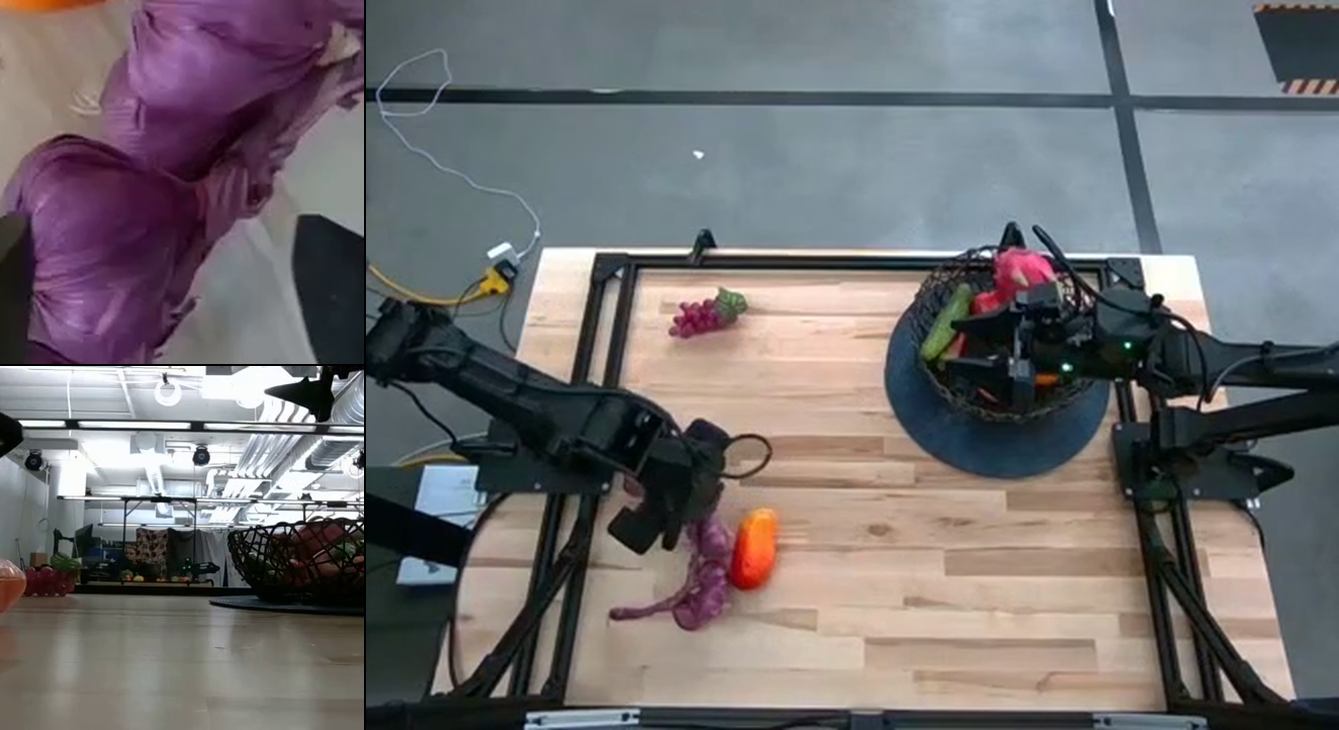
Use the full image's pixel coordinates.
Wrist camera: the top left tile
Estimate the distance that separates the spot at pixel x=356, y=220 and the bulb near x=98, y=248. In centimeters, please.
~12.9 cm.
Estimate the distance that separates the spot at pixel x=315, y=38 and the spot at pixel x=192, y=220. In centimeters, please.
~4.9 cm.
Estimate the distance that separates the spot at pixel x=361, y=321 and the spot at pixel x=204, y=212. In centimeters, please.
~6.9 cm.
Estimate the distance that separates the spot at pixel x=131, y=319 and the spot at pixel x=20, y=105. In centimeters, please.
~9.9 cm.
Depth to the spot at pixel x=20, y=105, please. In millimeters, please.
~209 mm.
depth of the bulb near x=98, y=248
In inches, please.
~5.2 in.
